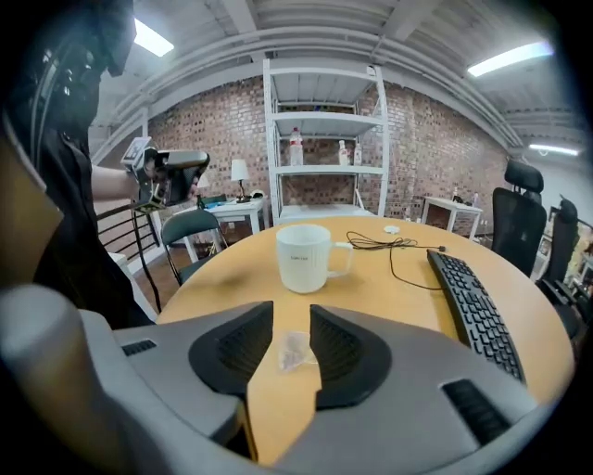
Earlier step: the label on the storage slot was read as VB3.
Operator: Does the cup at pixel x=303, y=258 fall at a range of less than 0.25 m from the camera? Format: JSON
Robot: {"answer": true}
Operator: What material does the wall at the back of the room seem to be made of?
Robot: Brick
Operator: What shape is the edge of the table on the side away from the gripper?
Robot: Rounded
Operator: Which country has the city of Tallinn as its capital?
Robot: Estonia
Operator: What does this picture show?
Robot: A gripper reaches over a wooden-looking table holding a white mug, a black keyboard and a dark cable, with shelves, chairs and a person's dark clothing around it.
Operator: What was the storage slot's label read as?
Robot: VB3
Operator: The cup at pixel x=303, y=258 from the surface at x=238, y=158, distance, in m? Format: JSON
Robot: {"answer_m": 1.82}
